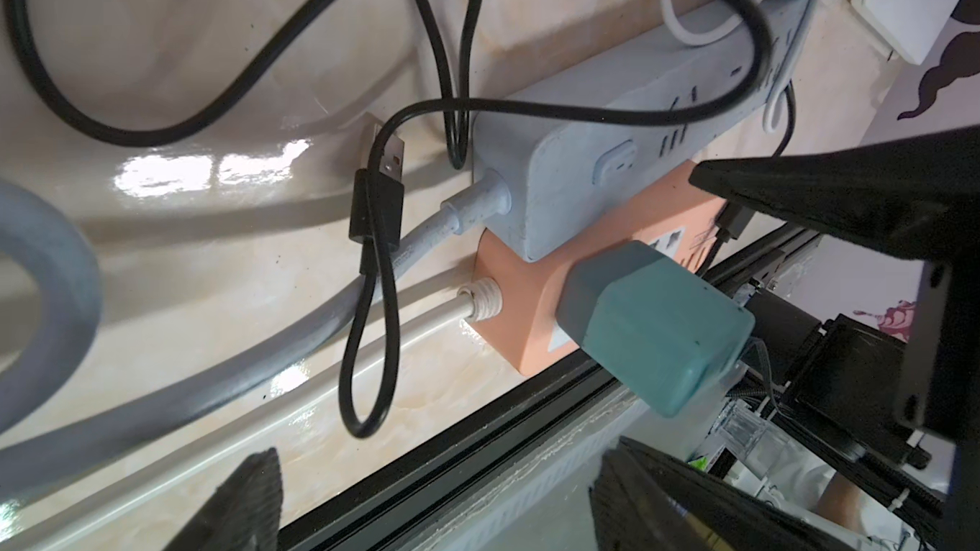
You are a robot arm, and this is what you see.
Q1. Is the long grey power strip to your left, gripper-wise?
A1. No.

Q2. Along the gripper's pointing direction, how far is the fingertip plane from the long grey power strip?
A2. 6.8 cm.

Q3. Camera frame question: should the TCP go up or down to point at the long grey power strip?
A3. Up.

